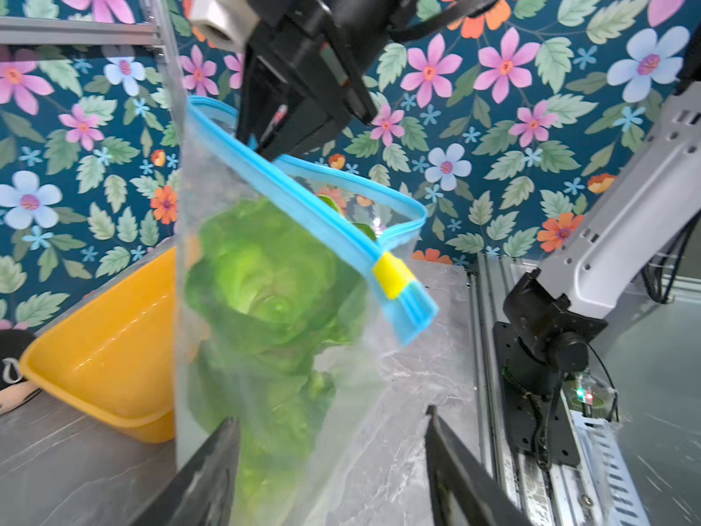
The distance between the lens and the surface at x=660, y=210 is 10.2 inches.
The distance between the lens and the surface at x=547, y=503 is 12.2 inches.
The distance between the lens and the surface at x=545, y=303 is 12.9 inches.
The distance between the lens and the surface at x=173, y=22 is 24.1 inches.
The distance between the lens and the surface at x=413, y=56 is 21.0 inches.
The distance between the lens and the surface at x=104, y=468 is 12.5 inches.
